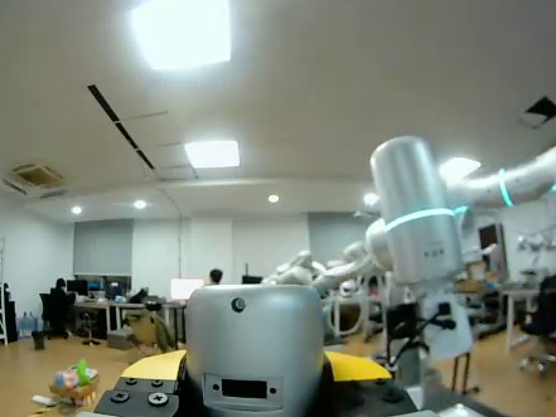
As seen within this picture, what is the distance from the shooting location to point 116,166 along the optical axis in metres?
3.06

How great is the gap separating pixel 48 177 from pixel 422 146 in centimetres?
429.4

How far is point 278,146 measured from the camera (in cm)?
312.0

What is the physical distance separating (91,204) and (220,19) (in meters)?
4.00

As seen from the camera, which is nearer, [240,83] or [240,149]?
[240,83]

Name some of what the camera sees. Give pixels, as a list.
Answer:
- grey cylindrical probe (256, 333)

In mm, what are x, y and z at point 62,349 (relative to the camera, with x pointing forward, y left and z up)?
(2642, 3290, -2055)

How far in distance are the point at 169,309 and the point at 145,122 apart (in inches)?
125.12

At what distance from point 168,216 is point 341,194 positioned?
3.14 metres

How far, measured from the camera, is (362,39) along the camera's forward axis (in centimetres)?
158.1

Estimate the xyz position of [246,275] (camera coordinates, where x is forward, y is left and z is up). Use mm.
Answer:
(4225, 509, -1083)

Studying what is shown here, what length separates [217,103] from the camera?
2.25 meters

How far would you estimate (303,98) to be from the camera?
228.1 cm

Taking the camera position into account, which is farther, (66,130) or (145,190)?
(145,190)

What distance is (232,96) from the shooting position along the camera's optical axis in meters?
2.18

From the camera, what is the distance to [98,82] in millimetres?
1631

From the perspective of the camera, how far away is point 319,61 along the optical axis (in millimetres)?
1829

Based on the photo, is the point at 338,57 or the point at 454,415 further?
the point at 338,57
